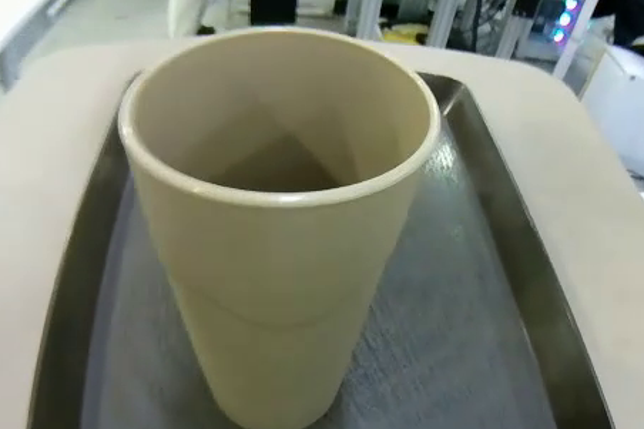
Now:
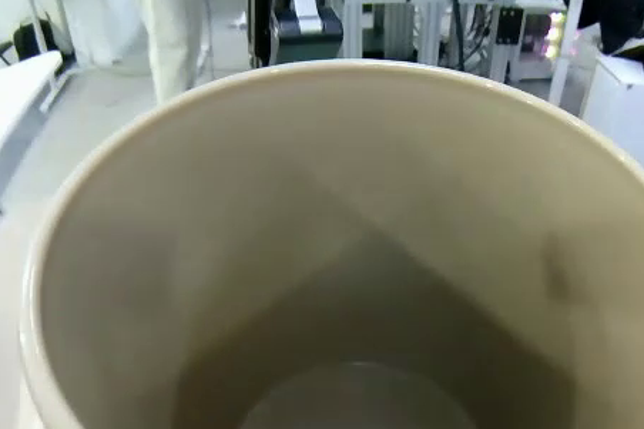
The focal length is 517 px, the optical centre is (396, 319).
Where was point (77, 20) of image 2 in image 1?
out of view
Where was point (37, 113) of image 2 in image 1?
[44, 16]
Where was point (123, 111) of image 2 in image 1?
[131, 26]
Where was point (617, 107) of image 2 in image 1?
[617, 95]
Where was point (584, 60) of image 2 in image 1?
[590, 51]
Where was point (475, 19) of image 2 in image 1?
out of view
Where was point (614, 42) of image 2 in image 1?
[624, 37]
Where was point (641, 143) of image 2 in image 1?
[635, 134]
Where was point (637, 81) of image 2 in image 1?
[641, 75]
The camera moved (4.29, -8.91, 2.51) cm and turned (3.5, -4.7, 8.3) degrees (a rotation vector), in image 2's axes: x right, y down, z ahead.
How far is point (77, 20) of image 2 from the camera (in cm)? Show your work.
Match in image 1: out of view, so can't triangulate
Depth ≈ 236.4 cm
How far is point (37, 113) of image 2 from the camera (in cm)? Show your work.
Match in image 1: (44, 16)
Lens distortion: too large to triangulate
Depth ≈ 231.0 cm
